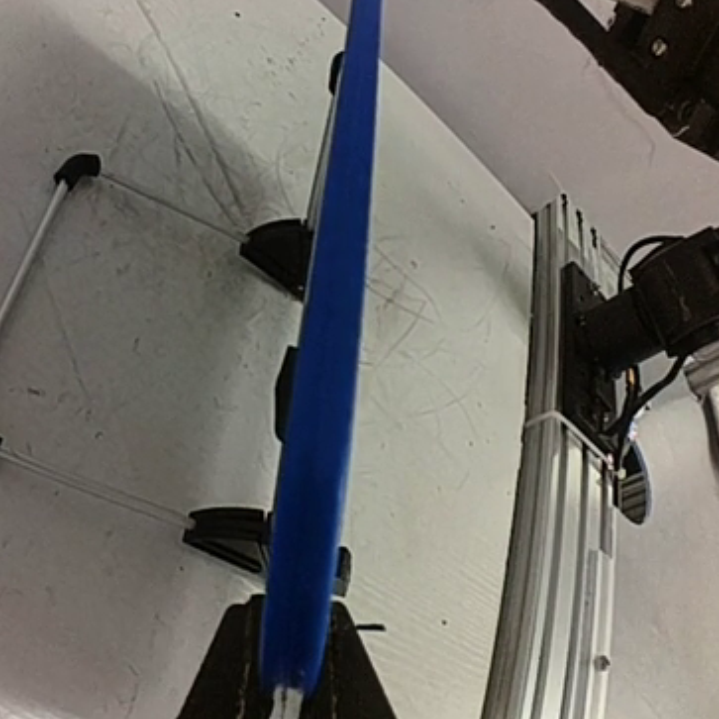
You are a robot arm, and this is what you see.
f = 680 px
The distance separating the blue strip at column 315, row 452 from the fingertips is 5.0 cm.
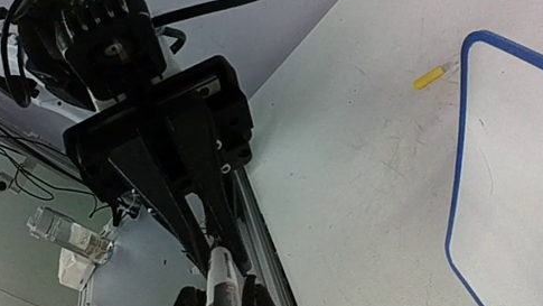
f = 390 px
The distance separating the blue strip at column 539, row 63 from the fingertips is 16.9 cm.
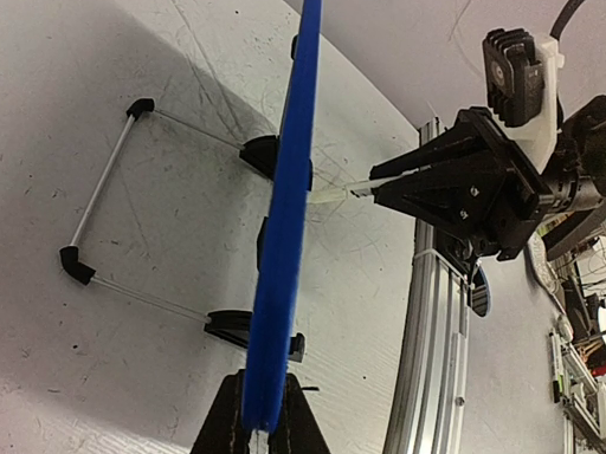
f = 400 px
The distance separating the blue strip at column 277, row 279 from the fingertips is 5.1 cm.
